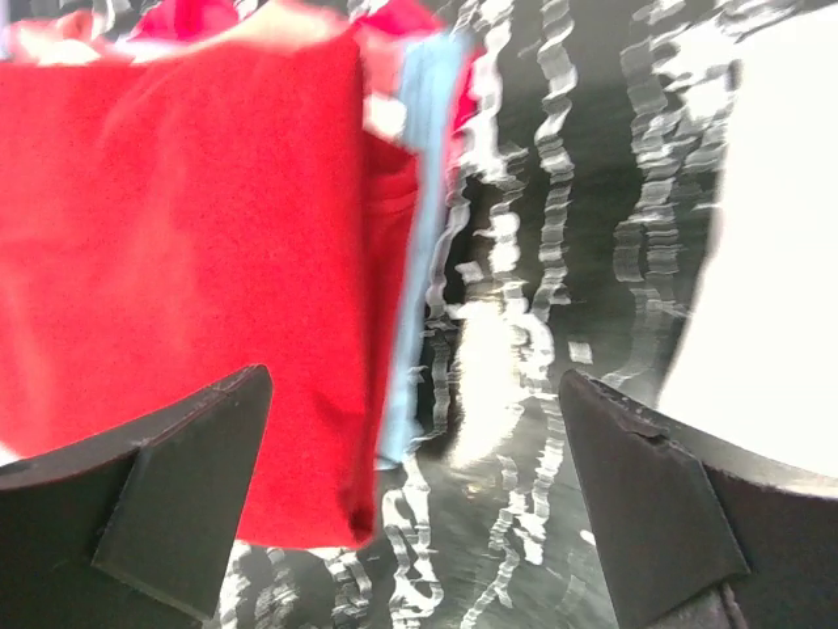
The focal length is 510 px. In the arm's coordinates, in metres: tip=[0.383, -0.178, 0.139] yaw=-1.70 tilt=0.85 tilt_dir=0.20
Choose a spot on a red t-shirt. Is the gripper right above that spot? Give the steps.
Red t-shirt: pixel (170, 249)
Spot straight below the gripper: (498, 339)
Error right in the picture ≈ -0.127 m
Error up in the picture ≈ 0.042 m
Picture right, in the arm's axes = (cos(yaw), sin(yaw)) = (cos(-1.70), sin(-1.70)) = (-0.129, -0.992)
Picture up, in the arm's axes = (-sin(yaw), cos(yaw)) = (0.992, -0.129)
Move = error right × picture right + error up × picture up = -0.127 × (-0.129, -0.992) + 0.042 × (0.992, -0.129) = (0.058, 0.121) m
Goal = tip + move = (0.383, -0.178) + (0.058, 0.121) = (0.441, -0.057) m
Length of the move = √(0.058² + 0.121²) = 0.134 m
Lined up (within 0.02 m)? 0.134 ≥ 0.02, so no
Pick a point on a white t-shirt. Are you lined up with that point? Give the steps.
White t-shirt: pixel (773, 236)
Spot straight below the gripper: (498, 339)
Error right in the picture ≈ 0.120 m
Error up in the picture ≈ 0.052 m
Picture right, in the arm's axes = (cos(yaw), sin(yaw)) = (cos(-1.70), sin(-1.70)) = (-0.129, -0.992)
Picture up, in the arm's axes = (-sin(yaw), cos(yaw)) = (0.992, -0.129)
Move = error right × picture right + error up × picture up = 0.120 × (-0.129, -0.992) + 0.052 × (0.992, -0.129) = (0.036, -0.126) m
Goal = tip + move = (0.383, -0.178) + (0.036, -0.126) = (0.419, -0.304) m
Length of the move = √(0.036² + (-0.126)²) = 0.131 m
Lined up (within 0.02 m)? 0.131 ≥ 0.02, so no
